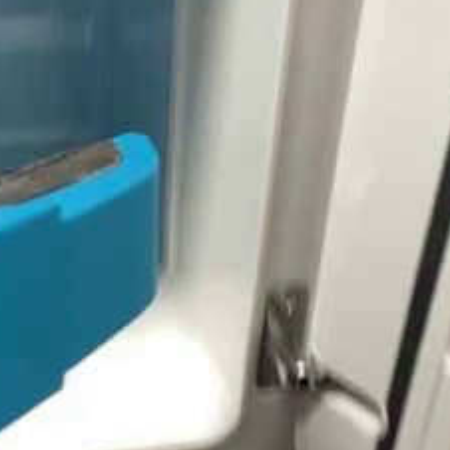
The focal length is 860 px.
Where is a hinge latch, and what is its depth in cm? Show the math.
Pixel: (285, 363)
Opposite edges: (289, 283), (289, 391)
Size in pixels = 391 - 283 = 108 px
Actual size ≈ 2.8 cm
Distance = focal length · actual size / size in pixels = 860 · 2.8 / 108 = 22.3 cm
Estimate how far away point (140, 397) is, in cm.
26.0
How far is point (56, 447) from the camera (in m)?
0.24
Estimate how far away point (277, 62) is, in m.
0.19
